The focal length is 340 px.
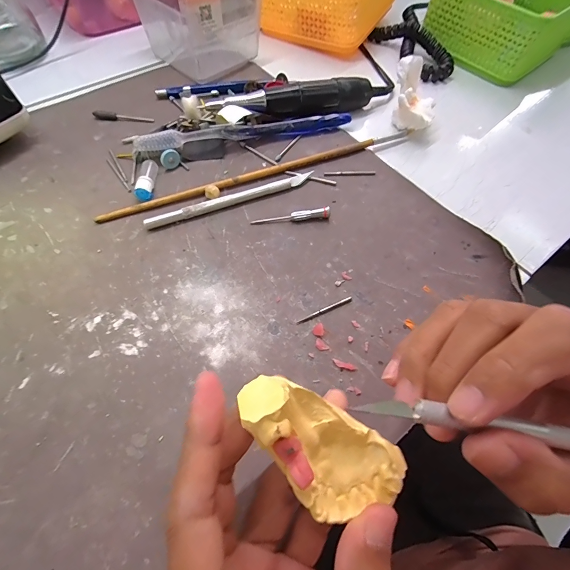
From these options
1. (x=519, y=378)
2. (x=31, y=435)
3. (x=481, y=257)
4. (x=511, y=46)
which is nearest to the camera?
(x=519, y=378)

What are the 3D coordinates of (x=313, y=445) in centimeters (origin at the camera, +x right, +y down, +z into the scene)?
(1.1, 6.0, 12.5)

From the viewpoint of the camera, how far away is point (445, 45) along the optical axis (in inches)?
14.98

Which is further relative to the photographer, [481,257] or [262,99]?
[262,99]

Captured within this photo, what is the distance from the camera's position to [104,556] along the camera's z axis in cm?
15.2

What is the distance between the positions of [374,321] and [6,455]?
215 mm

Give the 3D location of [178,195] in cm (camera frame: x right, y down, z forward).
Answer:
(-8.1, -6.8, 25.7)

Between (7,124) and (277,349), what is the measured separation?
0.895 ft

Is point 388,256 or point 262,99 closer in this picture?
point 388,256

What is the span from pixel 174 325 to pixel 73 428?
74 millimetres

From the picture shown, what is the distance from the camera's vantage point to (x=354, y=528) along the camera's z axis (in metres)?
0.118

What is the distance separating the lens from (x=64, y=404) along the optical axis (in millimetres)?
184

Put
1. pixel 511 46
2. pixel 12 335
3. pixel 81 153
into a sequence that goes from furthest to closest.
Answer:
pixel 511 46 > pixel 81 153 > pixel 12 335

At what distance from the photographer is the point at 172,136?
0.270 metres

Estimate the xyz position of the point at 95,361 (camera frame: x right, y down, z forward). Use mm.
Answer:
(-111, 45, 196)

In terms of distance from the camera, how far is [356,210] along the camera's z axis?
0.870 feet

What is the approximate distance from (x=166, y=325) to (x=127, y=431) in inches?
2.44

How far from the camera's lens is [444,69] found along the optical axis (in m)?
0.357

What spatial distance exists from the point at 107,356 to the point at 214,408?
0.111 meters

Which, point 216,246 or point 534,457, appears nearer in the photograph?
point 534,457

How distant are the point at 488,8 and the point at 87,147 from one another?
0.404m

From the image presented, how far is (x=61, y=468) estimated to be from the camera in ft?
0.550

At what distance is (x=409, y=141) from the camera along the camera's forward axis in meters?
0.316
